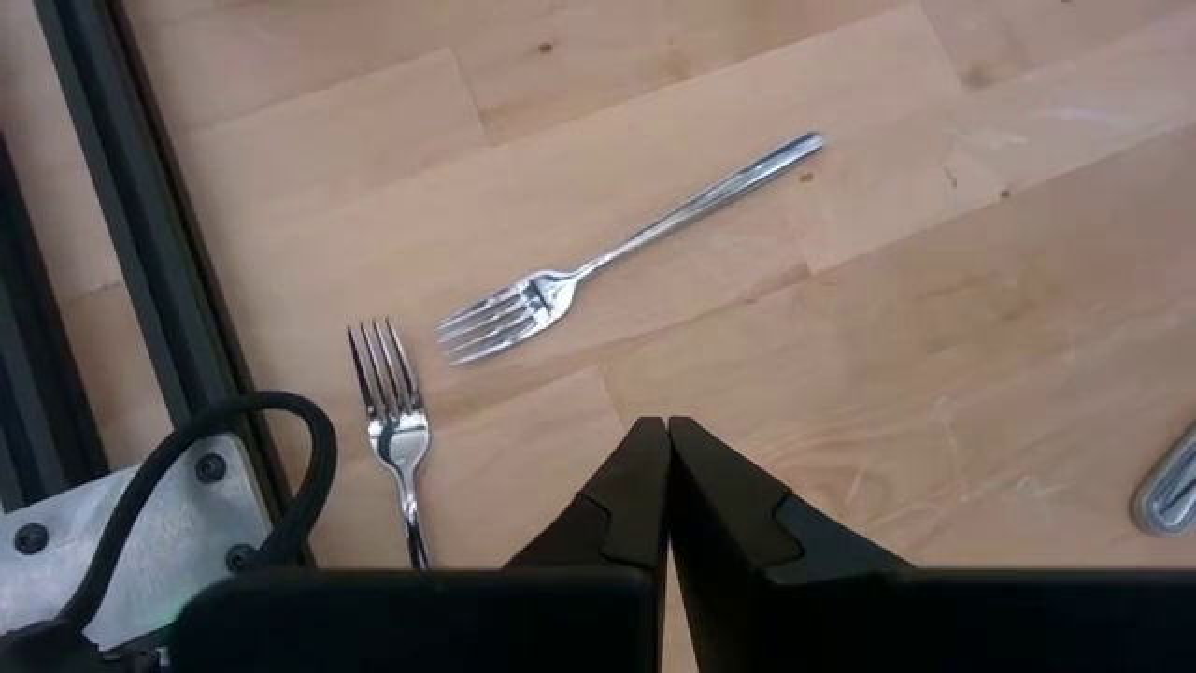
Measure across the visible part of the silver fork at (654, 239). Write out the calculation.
Real span: about 15.4 cm
Edges: (446, 350), (791, 167)
Span in pixels = sqrt((791 - 446)^2 + (350 - 167)^2) = 391 px
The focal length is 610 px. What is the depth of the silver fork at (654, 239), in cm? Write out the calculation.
Distance = focal length * real span / span in pixels = 610 * 15.4 / 391 = 24.0 cm
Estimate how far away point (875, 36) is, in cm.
25.5
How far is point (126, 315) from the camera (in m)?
0.219
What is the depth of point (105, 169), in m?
0.208
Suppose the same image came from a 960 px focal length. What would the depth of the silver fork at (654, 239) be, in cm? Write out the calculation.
Distance = focal length * real span / span in pixels = 960 * 15.4 / 391 = 37.8 cm
